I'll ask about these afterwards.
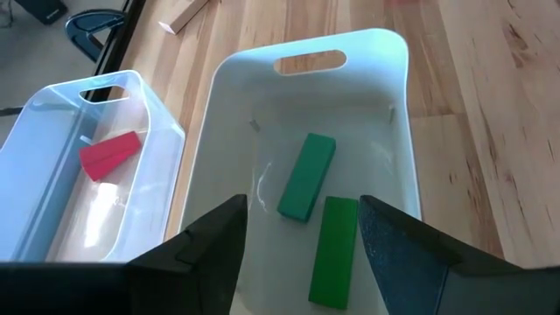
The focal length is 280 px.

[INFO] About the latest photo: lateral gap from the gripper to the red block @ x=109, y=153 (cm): 20.0 to the left
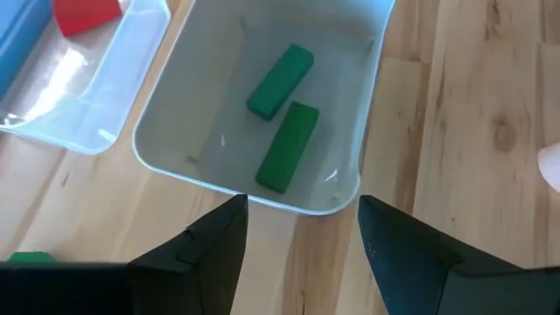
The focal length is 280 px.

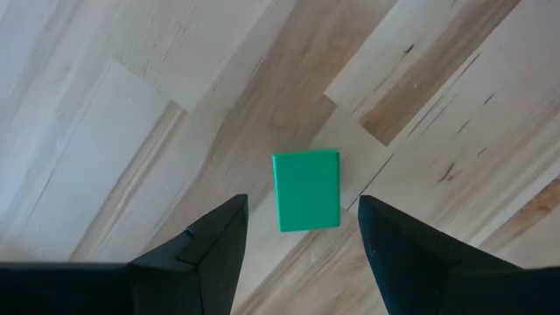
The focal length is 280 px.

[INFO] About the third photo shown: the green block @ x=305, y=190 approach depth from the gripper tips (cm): 2.2
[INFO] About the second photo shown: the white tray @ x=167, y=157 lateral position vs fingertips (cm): 9.3 to the left
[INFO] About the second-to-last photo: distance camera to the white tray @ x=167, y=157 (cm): 20.3
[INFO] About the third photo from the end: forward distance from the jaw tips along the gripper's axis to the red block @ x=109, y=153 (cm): 19.6
